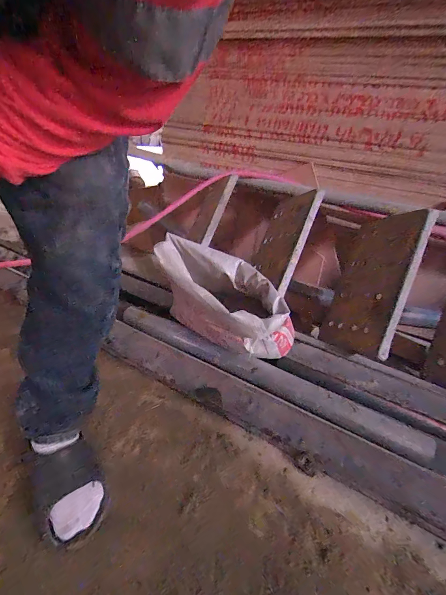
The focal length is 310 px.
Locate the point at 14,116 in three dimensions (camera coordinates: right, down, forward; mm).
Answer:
(-177, -154, 265)

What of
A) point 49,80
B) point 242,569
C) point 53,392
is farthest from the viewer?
point 53,392

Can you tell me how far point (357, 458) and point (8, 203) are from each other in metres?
0.738

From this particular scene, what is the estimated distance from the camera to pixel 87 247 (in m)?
0.377

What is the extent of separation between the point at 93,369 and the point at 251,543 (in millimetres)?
399

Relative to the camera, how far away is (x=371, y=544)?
53.3 cm

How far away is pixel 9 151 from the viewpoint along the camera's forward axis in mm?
277

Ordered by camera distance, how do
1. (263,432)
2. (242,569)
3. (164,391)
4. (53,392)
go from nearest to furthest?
(242,569) < (53,392) < (263,432) < (164,391)

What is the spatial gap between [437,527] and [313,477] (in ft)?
0.716

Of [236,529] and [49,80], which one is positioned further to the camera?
[236,529]

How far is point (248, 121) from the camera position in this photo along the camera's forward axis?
1.201 m

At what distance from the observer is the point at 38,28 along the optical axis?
0.786ft

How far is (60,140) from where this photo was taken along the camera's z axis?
11.18 inches

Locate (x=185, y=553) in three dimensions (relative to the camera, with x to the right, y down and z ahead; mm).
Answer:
(-59, 406, 495)

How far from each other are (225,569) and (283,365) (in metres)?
0.445

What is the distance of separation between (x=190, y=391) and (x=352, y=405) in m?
0.376

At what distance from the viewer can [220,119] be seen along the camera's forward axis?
1.252 m

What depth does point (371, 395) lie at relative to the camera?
29.47 inches

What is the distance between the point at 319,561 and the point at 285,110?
1215 mm

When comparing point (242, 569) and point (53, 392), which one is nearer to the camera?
point (242, 569)

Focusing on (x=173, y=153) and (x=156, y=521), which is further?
(x=173, y=153)

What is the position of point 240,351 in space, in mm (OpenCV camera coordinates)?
(44, 132, 757)

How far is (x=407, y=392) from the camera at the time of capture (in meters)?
0.717
